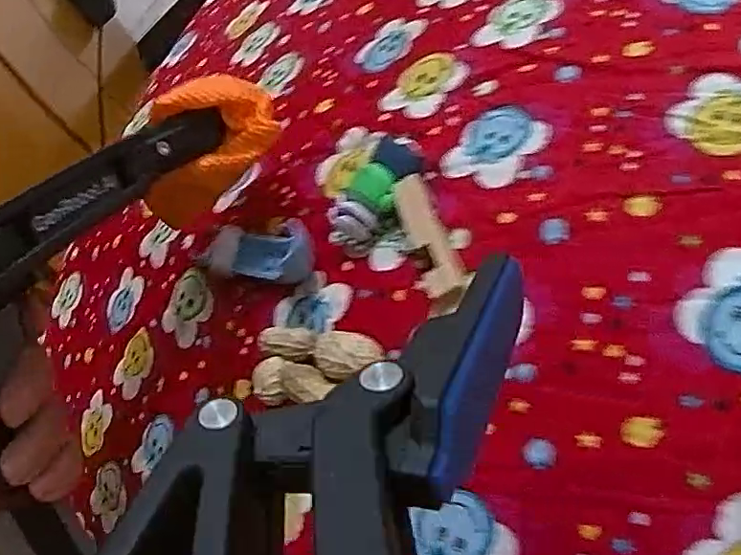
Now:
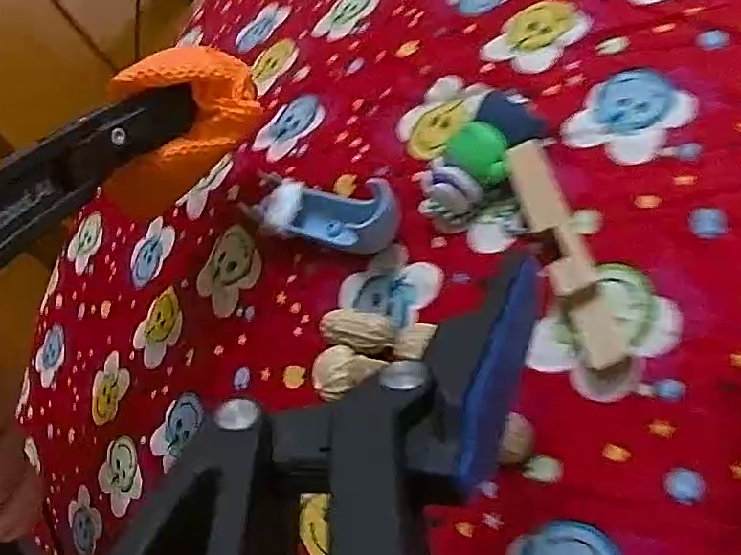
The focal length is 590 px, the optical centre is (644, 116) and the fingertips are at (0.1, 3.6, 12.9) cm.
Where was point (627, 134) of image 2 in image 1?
[492, 162]
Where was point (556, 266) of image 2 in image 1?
[429, 275]
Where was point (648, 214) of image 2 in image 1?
[506, 228]
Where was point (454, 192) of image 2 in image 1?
[354, 223]
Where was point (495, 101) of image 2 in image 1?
[387, 145]
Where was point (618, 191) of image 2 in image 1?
[483, 211]
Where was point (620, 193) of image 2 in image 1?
[485, 213]
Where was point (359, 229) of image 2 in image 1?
[283, 262]
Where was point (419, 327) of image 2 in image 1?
[334, 334]
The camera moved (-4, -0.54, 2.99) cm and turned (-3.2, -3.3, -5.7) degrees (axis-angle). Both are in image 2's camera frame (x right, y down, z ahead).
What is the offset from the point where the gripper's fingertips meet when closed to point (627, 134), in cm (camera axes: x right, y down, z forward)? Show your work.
Same point in image 1: (492, 162)
Lens distortion: small
Without the rotation = (492, 162) rotated by (3.2, 3.3, 5.7) degrees = (526, 115)
Parallax in x = 526 - 627 = -101 px
Pixels from centre = 526 - 644 = -118 px
Depth = (focal length * move right - pixels from centre * move ahead) / parallax = (590 * (-4) - (-118) * 2.99) / (-101) = (-2360 - (-352.82)) / (-101) = -2007.18 / (-101) = 19.9 cm
Right of the camera = (x - centre x) * depth / focal length = (627 - 644) * 19.9 / 590 = -0.6 cm
Down from the camera = (y - centre y) * depth / focal length = (134 - 116) * 19.9 / 590 = 0.6 cm
Offset = (right, down, depth) - fingertips = (-0.6, 0.6, 19.9) - (0.1, 3.6, 12.9) = (-0.7, -3.0, 7.0) cm
Would the fingertips close on that exact spot? no
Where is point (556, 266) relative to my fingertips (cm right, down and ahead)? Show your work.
Same point in image 1: (429, 275)
Lens distortion: too large to triangulate
Depth ~ 15.5 cm
Right of the camera ~ -2.4 cm
Down from the camera ~ 4.1 cm
Offset = (right, down, depth) - fingertips = (-2.4, 4.1, 15.5) - (0.1, 3.6, 12.9) = (-2.5, 0.5, 2.6) cm
Would the fingertips close on that exact spot? no
